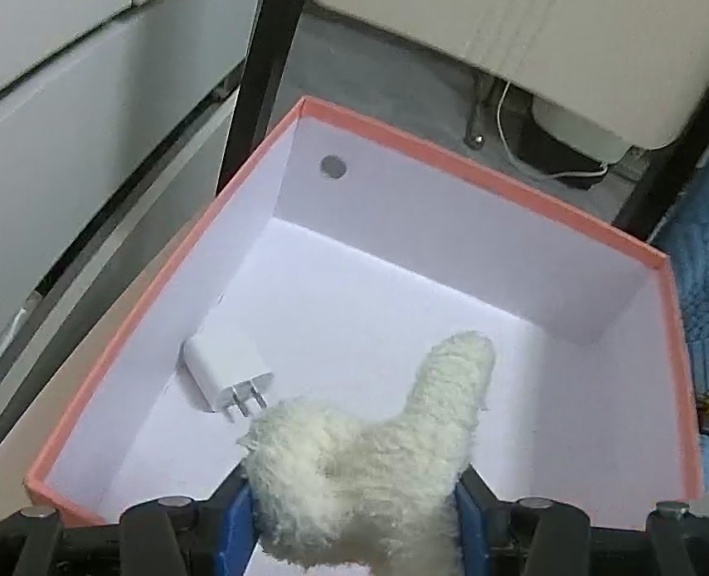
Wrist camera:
Operator: Any pink box in view? (yes/no)
Robot: yes
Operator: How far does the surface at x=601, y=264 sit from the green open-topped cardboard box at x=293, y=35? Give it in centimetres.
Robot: I don't see the green open-topped cardboard box anywhere in the frame.
Operator: Is there a fluffy white plush toy in view? (yes/no)
Robot: yes
